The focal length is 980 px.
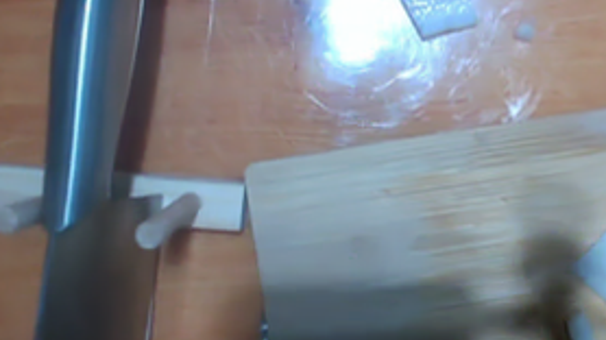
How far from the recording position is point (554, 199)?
15.53 inches

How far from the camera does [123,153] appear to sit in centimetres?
41.5

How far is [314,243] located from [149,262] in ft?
0.22

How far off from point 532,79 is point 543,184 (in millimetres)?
46

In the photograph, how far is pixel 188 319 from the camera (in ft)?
1.37

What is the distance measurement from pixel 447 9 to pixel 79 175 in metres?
0.17

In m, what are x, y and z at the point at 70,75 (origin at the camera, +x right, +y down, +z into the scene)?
(-0.073, -0.030, 0.314)

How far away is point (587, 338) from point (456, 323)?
0.05 metres

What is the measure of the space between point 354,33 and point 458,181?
0.250ft

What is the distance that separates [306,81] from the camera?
0.41 m

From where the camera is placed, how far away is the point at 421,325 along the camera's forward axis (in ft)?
1.30

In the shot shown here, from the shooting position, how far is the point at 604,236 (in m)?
0.39

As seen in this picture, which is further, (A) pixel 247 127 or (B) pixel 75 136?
(A) pixel 247 127

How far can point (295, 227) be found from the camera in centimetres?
39.8

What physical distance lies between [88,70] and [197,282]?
13.1cm

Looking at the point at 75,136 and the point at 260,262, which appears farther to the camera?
the point at 260,262

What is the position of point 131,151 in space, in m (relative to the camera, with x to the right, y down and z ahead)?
(-0.071, -0.008, 0.415)

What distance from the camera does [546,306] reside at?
1.298 feet

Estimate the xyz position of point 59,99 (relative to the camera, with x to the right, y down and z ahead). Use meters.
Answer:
(-0.077, -0.023, 0.316)

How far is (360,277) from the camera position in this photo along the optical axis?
0.40 meters
